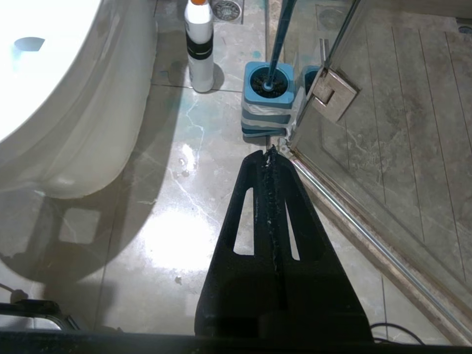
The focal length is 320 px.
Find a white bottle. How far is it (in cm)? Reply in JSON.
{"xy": [199, 26], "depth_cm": 61.9}
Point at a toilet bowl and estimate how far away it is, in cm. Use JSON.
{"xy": [79, 64], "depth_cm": 38.5}
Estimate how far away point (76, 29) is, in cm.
38.0
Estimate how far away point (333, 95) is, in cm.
48.9
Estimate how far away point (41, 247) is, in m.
0.678
